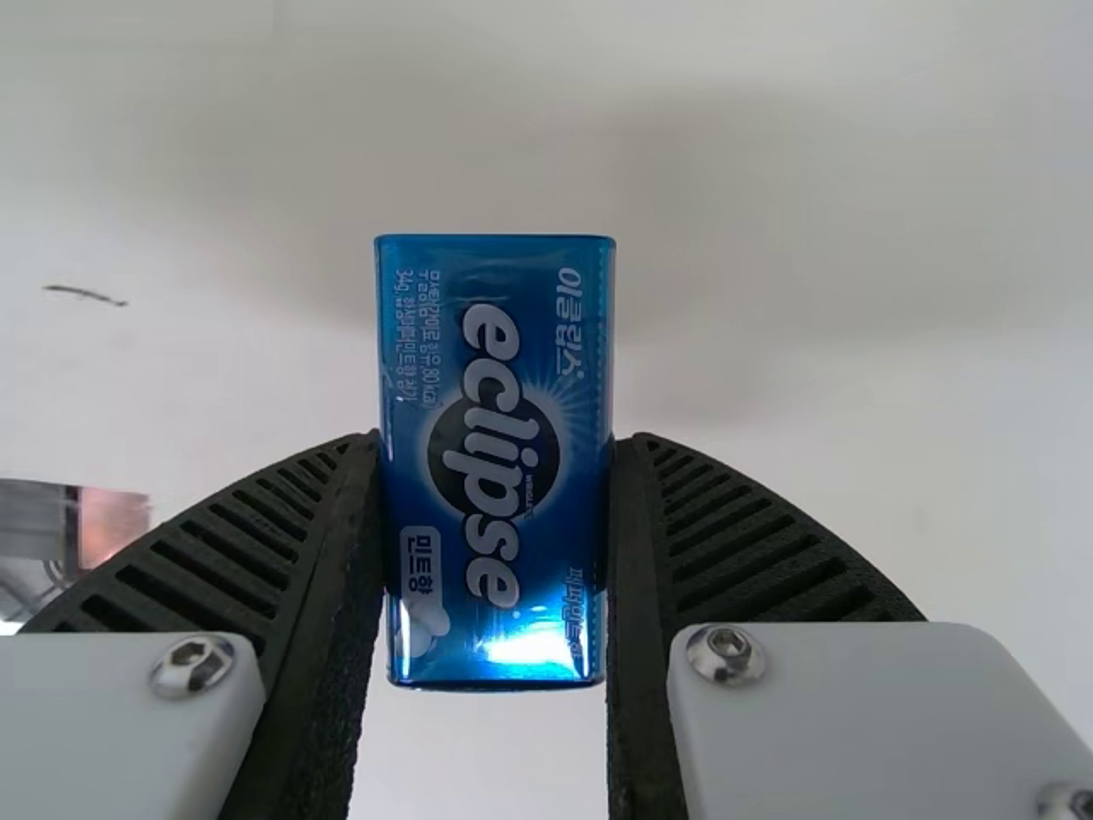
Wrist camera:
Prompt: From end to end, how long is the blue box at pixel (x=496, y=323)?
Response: ~0.071 metres

